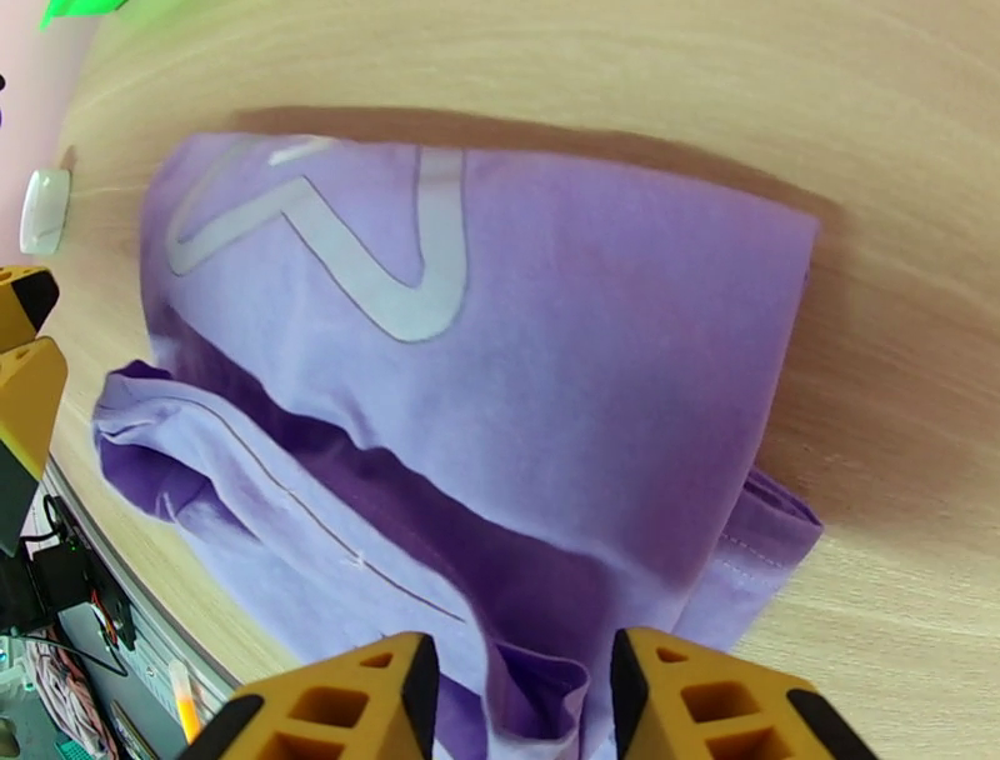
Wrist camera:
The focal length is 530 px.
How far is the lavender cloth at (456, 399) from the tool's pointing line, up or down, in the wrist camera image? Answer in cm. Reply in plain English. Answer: The up/down offset of the lavender cloth from the tool axis, in the gripper frame, is 2.8 cm up.
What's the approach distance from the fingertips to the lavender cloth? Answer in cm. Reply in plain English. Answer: The approach-axis offset between the TCP and the lavender cloth is 4.9 cm.
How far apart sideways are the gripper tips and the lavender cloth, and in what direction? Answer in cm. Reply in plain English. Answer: Taken left-right from the claw, the lavender cloth is located 1.6 cm to the left.
